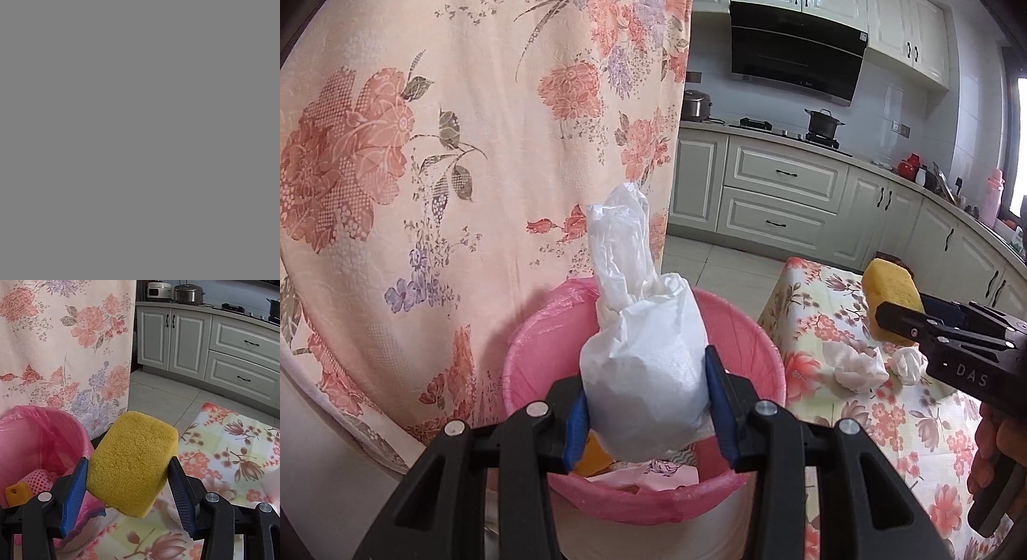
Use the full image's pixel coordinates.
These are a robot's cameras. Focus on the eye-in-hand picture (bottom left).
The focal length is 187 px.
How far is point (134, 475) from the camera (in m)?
0.105
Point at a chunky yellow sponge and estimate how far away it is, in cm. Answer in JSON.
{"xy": [134, 461], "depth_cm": 11.0}
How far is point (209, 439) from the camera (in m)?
0.351
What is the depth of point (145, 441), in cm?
11.8
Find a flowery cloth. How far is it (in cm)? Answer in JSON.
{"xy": [232, 446], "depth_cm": 33.2}
